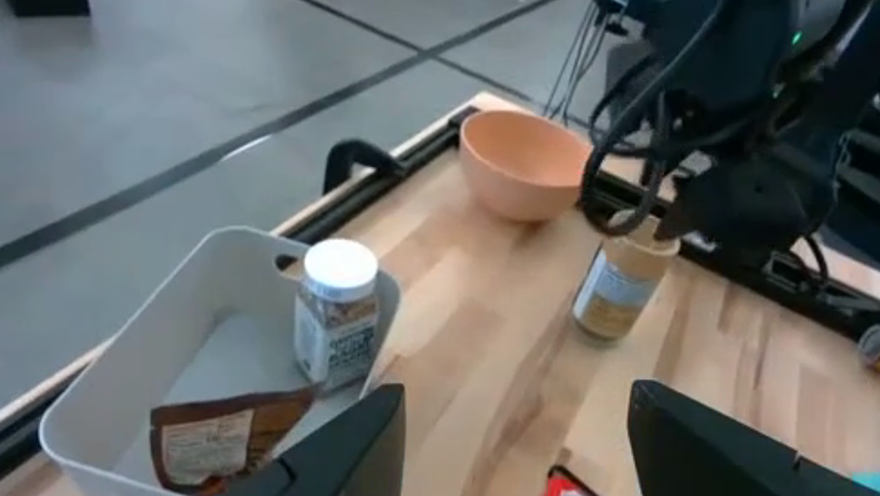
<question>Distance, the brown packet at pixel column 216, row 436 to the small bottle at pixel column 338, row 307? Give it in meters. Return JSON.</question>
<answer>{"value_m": 0.109}</answer>
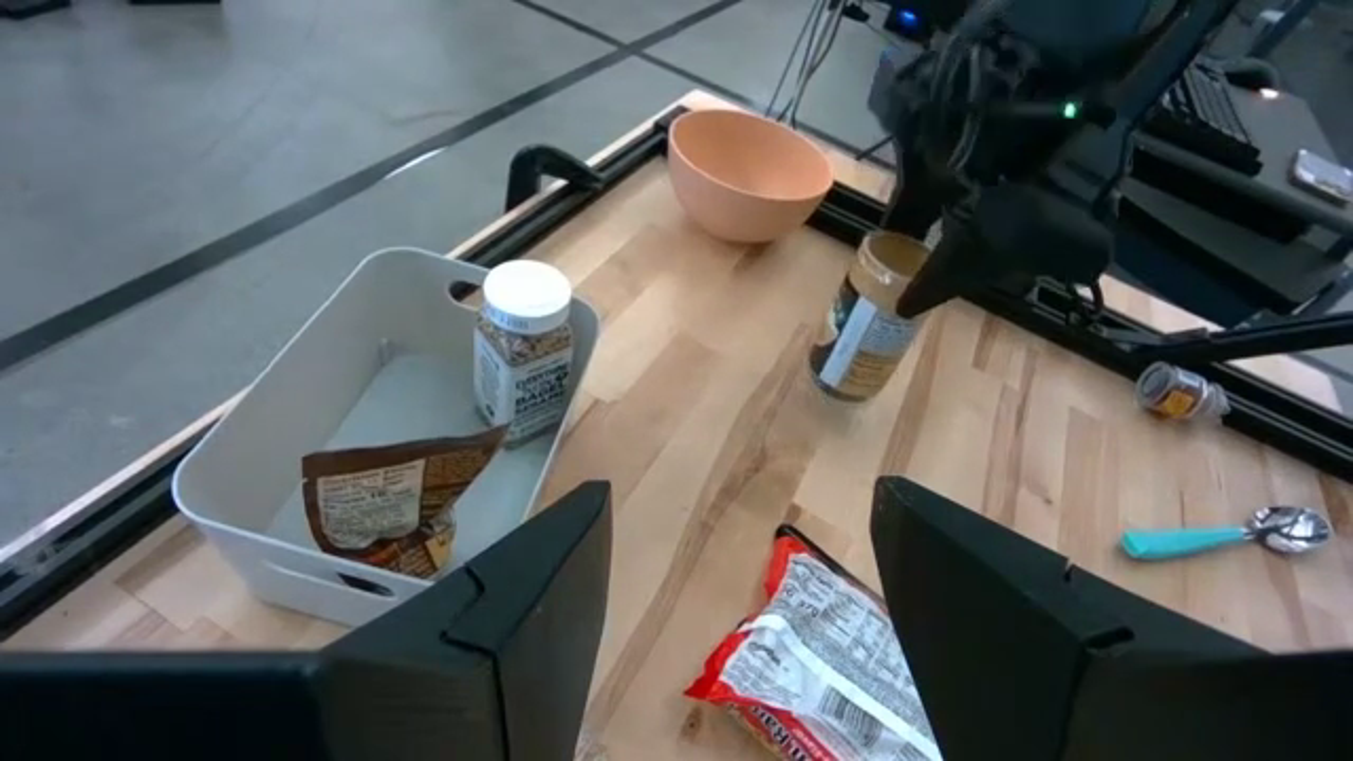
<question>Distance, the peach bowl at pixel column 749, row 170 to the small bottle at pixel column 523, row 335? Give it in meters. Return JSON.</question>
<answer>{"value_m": 0.383}</answer>
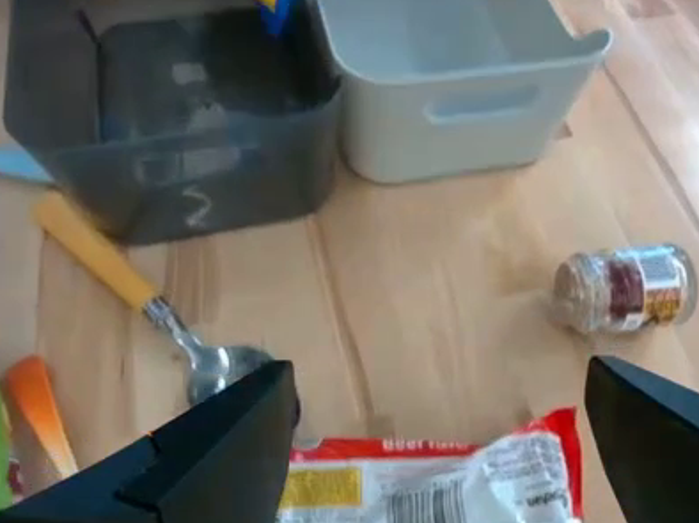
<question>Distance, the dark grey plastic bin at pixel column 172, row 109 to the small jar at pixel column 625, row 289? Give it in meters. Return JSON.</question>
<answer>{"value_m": 0.275}</answer>
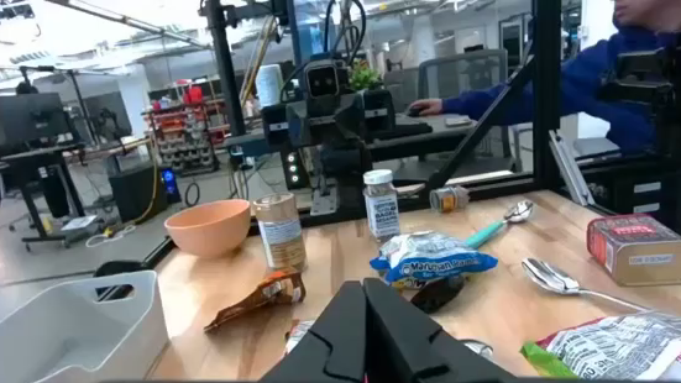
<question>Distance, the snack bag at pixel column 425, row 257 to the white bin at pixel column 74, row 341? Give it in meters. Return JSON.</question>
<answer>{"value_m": 0.424}</answer>
